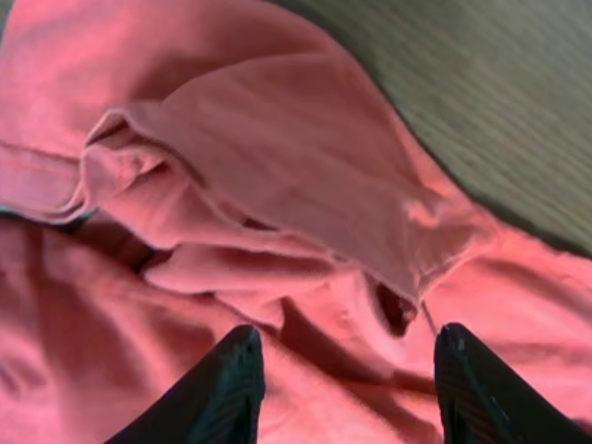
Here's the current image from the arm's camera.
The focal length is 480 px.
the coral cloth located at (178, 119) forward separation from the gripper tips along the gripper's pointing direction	8.9 centimetres
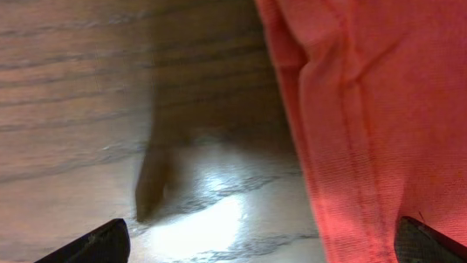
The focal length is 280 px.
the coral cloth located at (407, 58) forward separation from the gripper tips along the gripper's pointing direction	1.1 centimetres
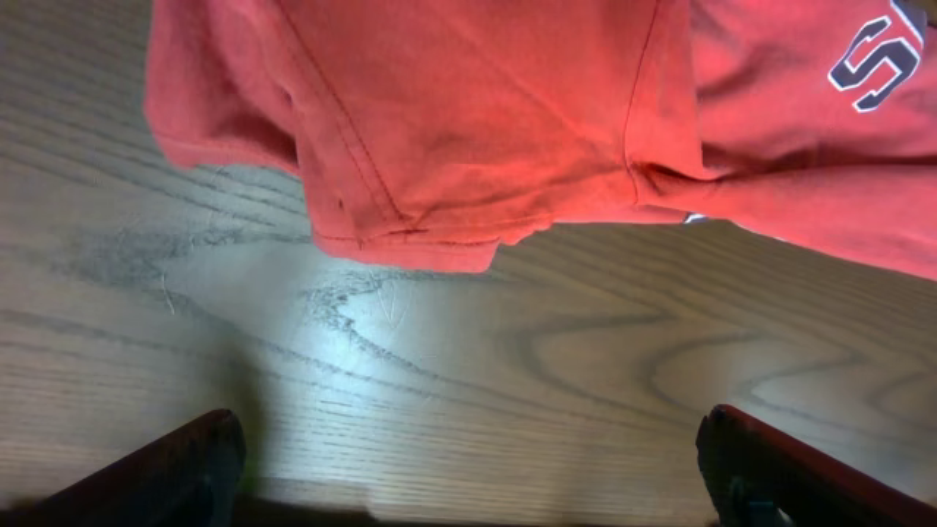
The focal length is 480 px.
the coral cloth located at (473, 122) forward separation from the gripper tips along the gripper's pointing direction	12.1 centimetres
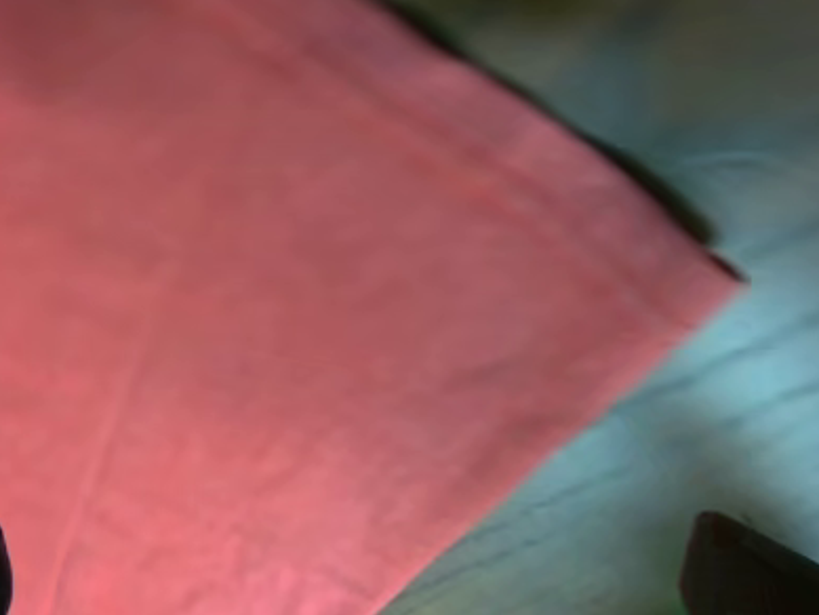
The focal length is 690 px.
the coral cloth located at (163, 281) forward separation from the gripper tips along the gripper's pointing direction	8.2 centimetres
